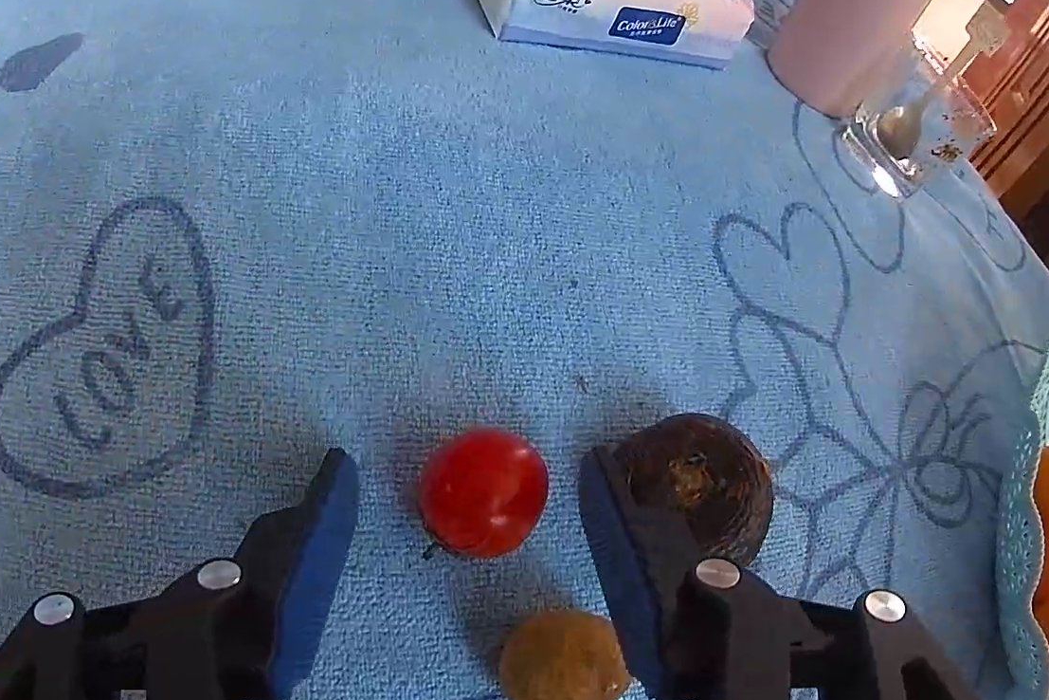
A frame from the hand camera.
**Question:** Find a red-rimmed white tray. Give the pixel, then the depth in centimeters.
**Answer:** The camera can't see the red-rimmed white tray from here.

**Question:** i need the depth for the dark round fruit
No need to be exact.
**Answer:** The dark round fruit sits 12 centimetres from the camera.

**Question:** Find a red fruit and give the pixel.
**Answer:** (483,494)

